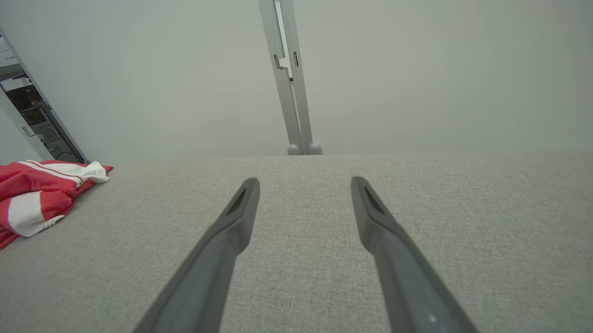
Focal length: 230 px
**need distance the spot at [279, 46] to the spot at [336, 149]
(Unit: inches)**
About 12.9 in

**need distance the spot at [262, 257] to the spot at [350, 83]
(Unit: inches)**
About 20.1 in

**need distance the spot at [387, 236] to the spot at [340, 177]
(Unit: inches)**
About 9.3 in

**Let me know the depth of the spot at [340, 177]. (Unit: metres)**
About 0.312 m

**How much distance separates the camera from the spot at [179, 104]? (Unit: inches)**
About 29.6 in

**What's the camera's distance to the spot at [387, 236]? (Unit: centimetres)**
About 7.8 cm

